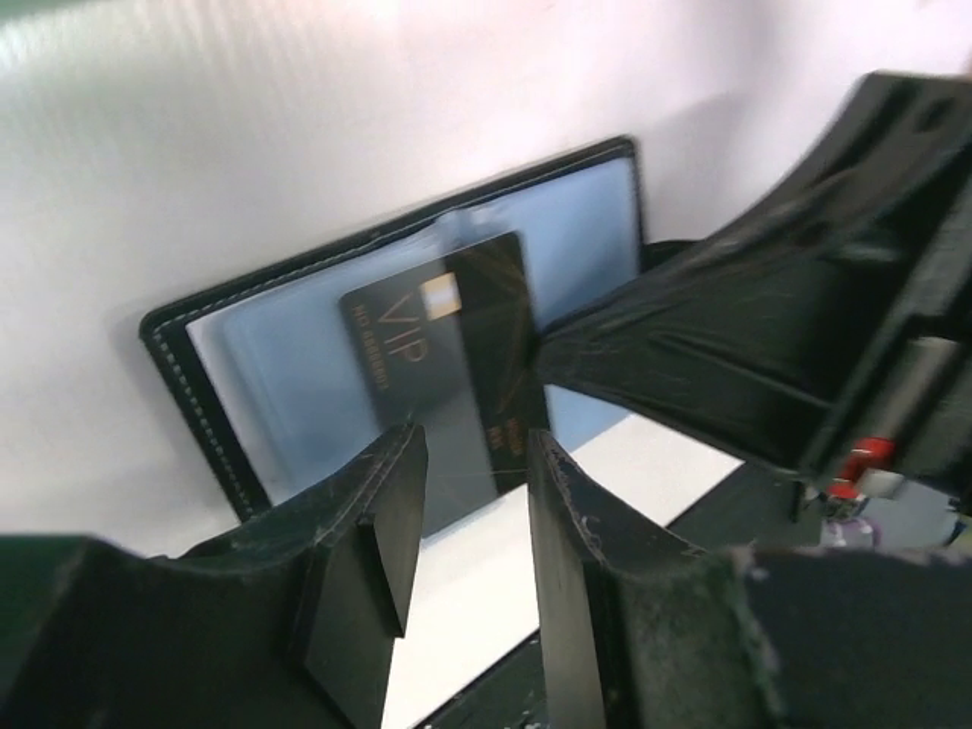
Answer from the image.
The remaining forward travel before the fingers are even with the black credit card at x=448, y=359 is 1in.
